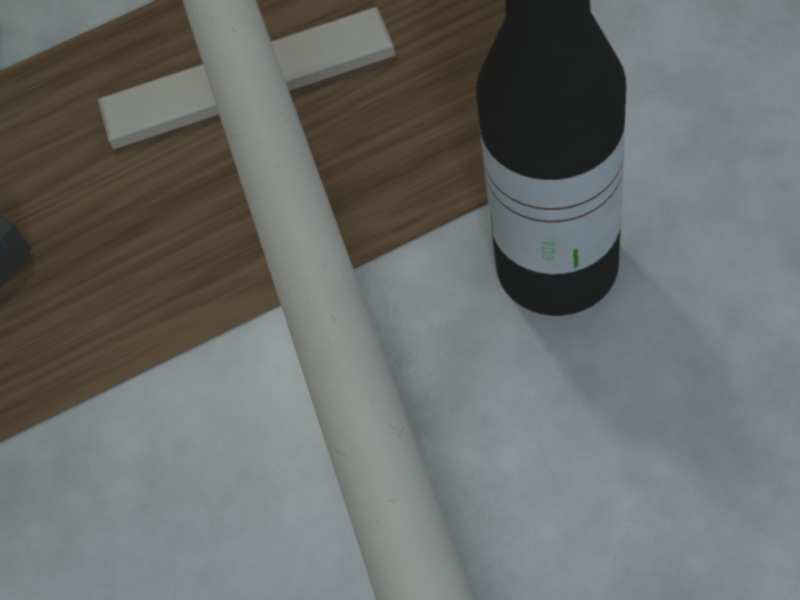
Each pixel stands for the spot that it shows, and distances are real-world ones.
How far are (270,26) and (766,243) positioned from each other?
298 mm

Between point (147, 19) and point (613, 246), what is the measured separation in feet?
1.034

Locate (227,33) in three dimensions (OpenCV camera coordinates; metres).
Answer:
(-0.053, -0.082, 0.414)

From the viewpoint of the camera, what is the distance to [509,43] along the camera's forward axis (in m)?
0.505

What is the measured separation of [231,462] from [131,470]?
48mm

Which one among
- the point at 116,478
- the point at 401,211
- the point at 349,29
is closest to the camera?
the point at 116,478

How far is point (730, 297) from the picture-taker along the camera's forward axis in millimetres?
638

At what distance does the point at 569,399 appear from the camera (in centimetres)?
62.2

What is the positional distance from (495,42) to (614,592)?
238 mm

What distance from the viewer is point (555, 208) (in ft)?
1.846

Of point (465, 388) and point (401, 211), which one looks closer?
point (465, 388)

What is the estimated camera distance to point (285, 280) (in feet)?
1.217

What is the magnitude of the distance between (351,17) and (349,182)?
0.332 feet

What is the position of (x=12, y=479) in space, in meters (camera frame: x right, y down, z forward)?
(-0.183, 0.085, 0.636)

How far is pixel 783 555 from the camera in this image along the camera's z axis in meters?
0.574

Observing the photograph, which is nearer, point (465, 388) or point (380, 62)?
point (465, 388)

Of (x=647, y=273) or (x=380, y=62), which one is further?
(x=380, y=62)

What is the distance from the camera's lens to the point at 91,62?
2.479 feet

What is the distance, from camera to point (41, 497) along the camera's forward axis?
0.630 meters

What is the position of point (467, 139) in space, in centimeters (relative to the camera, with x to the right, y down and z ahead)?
(3.5, -8.3, 69.9)

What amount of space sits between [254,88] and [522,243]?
0.220 metres

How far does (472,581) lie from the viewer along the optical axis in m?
0.585

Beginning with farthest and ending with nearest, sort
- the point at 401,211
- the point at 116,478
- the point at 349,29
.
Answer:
the point at 349,29, the point at 401,211, the point at 116,478
